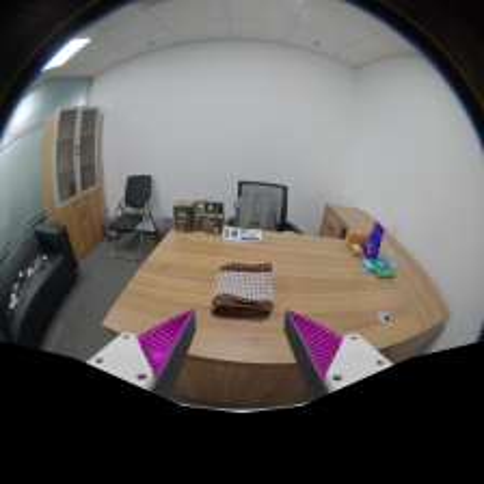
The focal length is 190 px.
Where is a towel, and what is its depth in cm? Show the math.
Location: (240, 290)
Edges: (217, 289), (271, 292)
Size in the image = sqrt((271 - 217)^2 + (292 - 289)^2) = 54 px
Physical size: about 16.4 cm
Depth = focal length * physical size / size in the image = 190 * 16.4 / 54 = 57.7 cm
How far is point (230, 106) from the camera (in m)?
1.556
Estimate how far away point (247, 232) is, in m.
0.989
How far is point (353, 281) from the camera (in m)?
0.683
